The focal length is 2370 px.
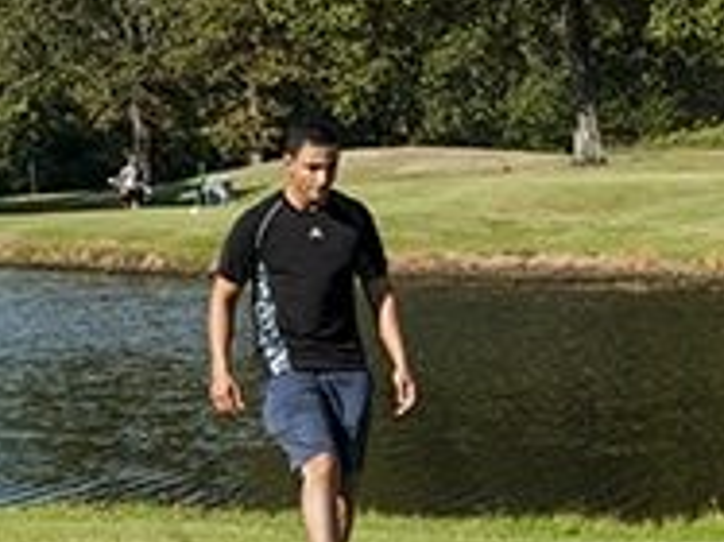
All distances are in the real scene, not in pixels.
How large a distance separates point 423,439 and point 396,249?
87.6ft

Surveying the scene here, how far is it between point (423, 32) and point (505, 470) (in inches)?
1916

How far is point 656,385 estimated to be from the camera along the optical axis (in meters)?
32.6

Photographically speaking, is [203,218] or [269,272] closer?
[269,272]

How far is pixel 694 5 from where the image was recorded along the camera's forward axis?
6325cm

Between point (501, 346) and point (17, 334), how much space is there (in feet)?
30.0

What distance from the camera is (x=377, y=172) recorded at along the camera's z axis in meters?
79.7

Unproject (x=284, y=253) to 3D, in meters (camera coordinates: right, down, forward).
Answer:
(-0.36, -0.08, 11.37)

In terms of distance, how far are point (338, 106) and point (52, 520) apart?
6020 cm

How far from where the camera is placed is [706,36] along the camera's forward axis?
206 ft

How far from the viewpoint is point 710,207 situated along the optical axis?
5761 cm

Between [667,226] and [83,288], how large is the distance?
43.9 feet

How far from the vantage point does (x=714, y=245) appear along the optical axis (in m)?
51.6

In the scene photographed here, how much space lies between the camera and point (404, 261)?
54.2 m

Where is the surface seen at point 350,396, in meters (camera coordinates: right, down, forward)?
(-0.05, 0.60, 11.34)

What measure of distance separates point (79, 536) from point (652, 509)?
9.01 m

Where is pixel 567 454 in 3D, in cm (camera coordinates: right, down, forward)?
(235, 212, 2726)

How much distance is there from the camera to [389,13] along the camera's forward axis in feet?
234

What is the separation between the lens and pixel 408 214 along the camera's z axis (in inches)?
2383
